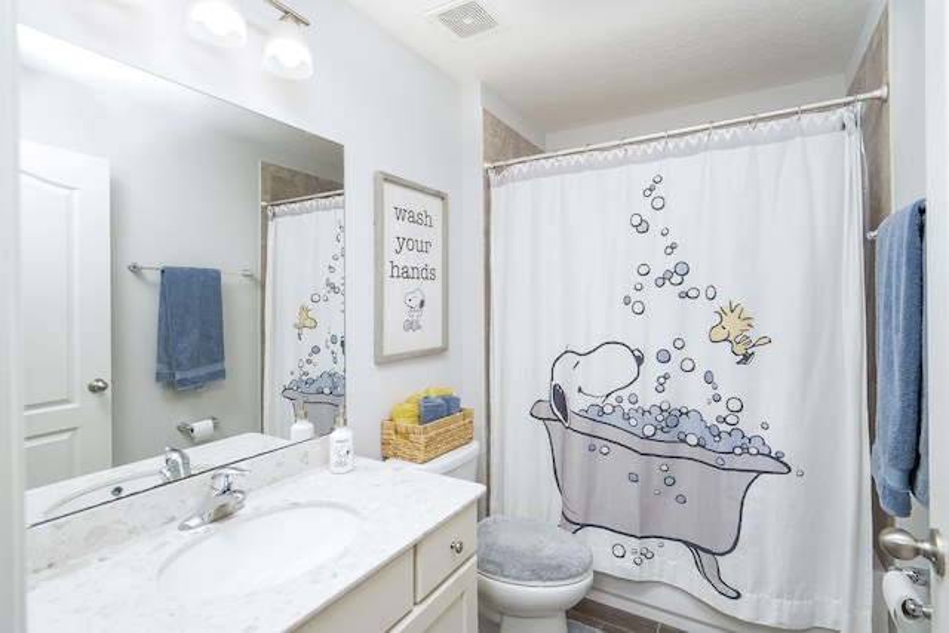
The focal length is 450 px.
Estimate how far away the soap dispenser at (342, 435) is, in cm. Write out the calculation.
Edges: (341, 405), (341, 473)
Real size ≈ 21.3 cm
Size in pixels = 473 - 405 = 68 px
Distance = focal length · real size / size in pixels = 450 · 21.3 / 68 = 141.0 cm
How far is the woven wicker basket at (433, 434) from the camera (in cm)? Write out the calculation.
Edges: (380, 445), (473, 431)
Real size ≈ 35.9 cm
Size in pixels = √((473 - 380)² + (445 - 431)²) = 94 px
Distance = focal length · real size / size in pixels = 450 · 35.9 / 94 = 171.9 cm
